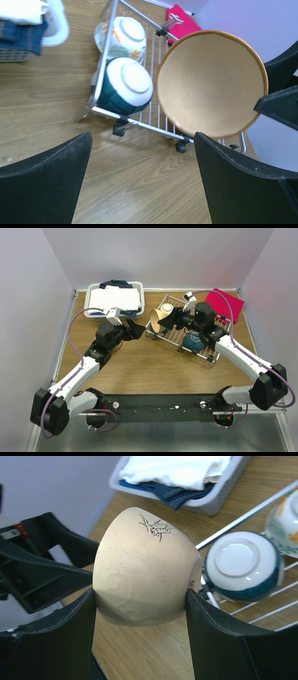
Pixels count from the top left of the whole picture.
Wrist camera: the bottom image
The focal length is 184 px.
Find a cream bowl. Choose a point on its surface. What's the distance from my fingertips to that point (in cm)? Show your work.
Where the fingertips would meet: at (142, 593), depth: about 14.9 cm
Cream bowl: at (144, 563), depth: about 12.8 cm
Ahead = object depth - fingertip depth = 12.8 - 14.9 = -2.1 cm
Right of the fingertips: about 0.2 cm
Down from the fingertips: about -2.3 cm
Straight-line distance = sqrt(ahead^2 + right^2 + down^2) = sqrt((-2.1)^2 + 0.2^2 + (-2.3)^2) = 3.1 cm
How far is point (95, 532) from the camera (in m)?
0.674
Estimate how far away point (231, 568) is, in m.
0.253
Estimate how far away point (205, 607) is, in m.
0.100
